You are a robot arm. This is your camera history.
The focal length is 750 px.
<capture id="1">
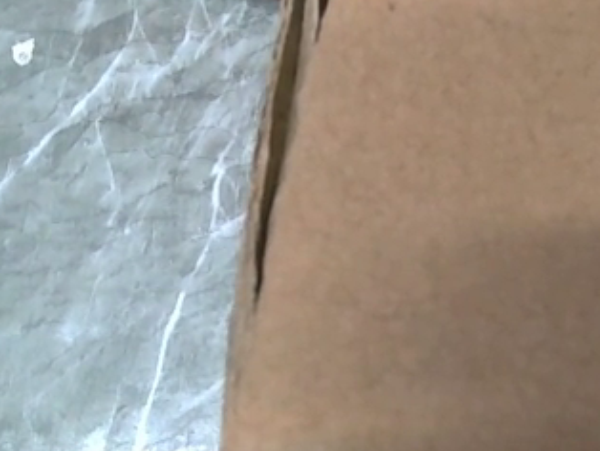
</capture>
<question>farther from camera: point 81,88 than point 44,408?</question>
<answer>yes</answer>
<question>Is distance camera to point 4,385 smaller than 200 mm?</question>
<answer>no</answer>
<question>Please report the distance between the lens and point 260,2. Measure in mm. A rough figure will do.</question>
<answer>286 mm</answer>
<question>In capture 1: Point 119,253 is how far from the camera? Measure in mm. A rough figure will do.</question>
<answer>257 mm</answer>
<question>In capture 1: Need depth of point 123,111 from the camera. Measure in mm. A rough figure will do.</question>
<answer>277 mm</answer>
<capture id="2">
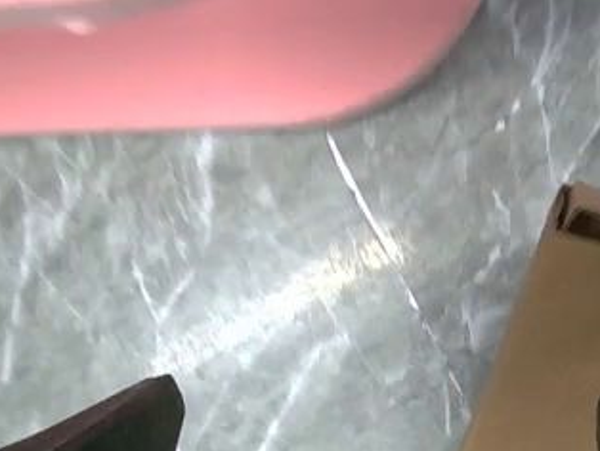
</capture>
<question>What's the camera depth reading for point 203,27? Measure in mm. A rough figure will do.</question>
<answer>325 mm</answer>
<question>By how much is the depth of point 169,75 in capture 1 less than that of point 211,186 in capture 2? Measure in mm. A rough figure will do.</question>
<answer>73 mm</answer>
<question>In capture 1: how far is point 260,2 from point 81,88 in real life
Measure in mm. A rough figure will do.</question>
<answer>70 mm</answer>
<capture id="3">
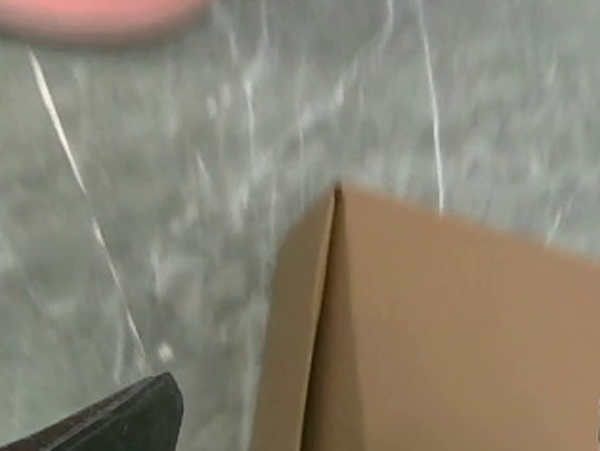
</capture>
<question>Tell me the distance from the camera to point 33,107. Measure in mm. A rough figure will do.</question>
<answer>338 mm</answer>
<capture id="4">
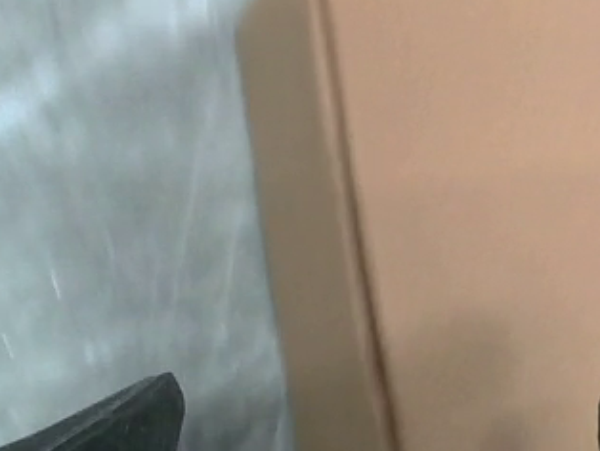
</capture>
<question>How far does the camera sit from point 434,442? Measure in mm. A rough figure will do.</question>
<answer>177 mm</answer>
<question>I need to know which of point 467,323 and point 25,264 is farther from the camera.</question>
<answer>point 25,264</answer>
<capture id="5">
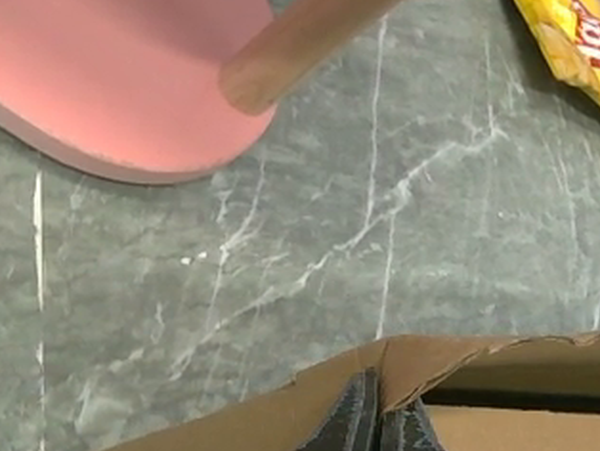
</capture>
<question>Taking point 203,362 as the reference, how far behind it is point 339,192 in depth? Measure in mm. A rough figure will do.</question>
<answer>97 mm</answer>
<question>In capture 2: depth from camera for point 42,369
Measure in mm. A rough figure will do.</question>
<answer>372 mm</answer>
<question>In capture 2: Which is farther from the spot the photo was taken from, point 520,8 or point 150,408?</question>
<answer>point 520,8</answer>
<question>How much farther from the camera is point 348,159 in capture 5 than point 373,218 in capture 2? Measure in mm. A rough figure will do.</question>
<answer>146 mm</answer>
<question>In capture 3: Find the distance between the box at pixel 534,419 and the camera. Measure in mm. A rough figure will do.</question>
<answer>269 mm</answer>
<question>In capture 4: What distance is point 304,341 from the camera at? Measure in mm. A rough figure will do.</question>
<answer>219 mm</answer>
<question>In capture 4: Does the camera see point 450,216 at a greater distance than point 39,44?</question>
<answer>no</answer>
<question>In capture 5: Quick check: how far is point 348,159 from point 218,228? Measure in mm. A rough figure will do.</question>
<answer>114 mm</answer>
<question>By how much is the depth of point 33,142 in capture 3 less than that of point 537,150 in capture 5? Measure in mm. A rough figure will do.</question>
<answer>293 mm</answer>
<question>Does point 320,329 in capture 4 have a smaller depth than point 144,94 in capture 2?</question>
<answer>yes</answer>
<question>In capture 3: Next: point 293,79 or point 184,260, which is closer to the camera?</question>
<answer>point 184,260</answer>
